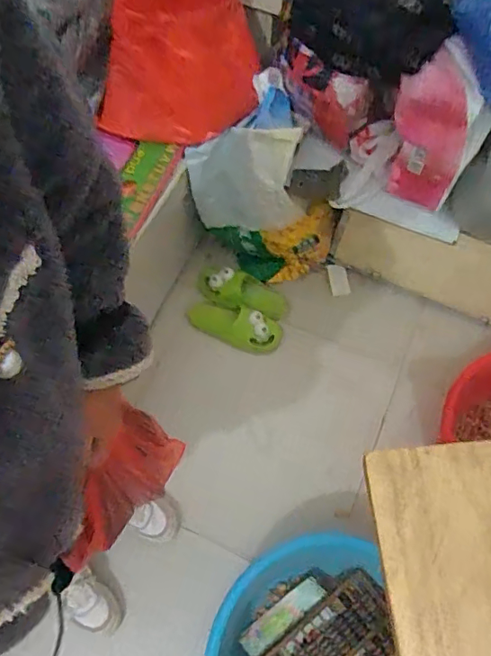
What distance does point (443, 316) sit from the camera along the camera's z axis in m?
1.299

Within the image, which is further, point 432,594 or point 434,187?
point 434,187

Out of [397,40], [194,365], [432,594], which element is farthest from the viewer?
[194,365]

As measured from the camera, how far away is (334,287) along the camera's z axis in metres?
1.380

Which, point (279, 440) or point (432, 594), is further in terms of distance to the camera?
point (279, 440)

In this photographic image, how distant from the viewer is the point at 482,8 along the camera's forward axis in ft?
2.825

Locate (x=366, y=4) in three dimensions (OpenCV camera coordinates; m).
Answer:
(0.218, -0.581, 0.941)

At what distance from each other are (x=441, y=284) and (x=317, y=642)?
89.7 cm

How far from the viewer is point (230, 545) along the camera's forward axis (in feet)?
3.605

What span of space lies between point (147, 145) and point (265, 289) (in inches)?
19.00

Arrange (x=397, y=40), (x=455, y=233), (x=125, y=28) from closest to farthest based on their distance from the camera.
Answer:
(x=125, y=28) < (x=397, y=40) < (x=455, y=233)

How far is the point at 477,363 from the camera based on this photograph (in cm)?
121.2

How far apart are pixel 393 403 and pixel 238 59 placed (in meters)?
0.846

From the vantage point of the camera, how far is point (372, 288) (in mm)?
1388

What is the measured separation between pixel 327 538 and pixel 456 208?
2.487 feet

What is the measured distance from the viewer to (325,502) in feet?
3.790

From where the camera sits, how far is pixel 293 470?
3.966 feet

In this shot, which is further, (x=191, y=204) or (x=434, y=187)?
(x=191, y=204)

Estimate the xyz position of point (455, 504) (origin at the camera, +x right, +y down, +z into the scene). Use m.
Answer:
(0.292, 0.246, 0.683)

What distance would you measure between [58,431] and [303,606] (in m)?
0.951

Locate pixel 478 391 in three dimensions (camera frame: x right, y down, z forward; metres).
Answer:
(0.562, 0.157, 1.200)

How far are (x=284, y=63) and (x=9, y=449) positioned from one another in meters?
1.089

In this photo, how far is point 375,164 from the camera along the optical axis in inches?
43.89
